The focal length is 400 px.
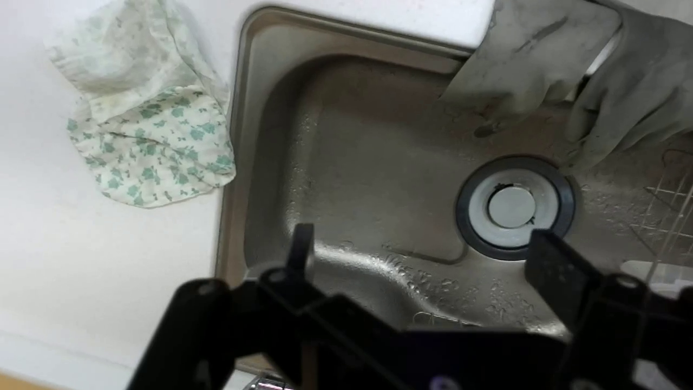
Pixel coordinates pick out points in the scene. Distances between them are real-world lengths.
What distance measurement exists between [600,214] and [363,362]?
682 mm

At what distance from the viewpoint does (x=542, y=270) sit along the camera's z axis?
0.490 ft

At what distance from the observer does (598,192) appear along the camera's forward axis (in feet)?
2.050

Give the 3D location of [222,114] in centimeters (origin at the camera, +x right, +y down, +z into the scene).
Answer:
(-14.1, -9.2, 44.3)

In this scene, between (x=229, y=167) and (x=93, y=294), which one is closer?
(x=229, y=167)

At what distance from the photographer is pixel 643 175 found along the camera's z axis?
0.588 m

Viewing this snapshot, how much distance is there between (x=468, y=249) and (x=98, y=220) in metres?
0.570

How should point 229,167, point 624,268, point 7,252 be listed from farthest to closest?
point 624,268
point 7,252
point 229,167

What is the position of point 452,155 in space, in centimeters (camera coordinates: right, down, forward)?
(16.6, -6.7, 63.4)

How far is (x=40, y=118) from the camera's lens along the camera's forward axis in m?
0.482

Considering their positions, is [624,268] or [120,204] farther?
[624,268]

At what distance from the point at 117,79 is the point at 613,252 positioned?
0.745 meters

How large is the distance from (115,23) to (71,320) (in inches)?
16.90

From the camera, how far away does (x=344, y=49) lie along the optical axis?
428mm

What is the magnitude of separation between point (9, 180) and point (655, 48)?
74.7 centimetres

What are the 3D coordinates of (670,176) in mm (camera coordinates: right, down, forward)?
(464, -29, 573)

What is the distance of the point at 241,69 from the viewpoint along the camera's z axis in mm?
437

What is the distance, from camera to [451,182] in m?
0.654

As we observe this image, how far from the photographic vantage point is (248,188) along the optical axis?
0.502 metres

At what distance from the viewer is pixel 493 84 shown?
0.403m

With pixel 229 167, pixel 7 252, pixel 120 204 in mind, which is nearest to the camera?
pixel 229 167

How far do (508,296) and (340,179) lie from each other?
36.7cm

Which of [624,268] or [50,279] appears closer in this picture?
[50,279]
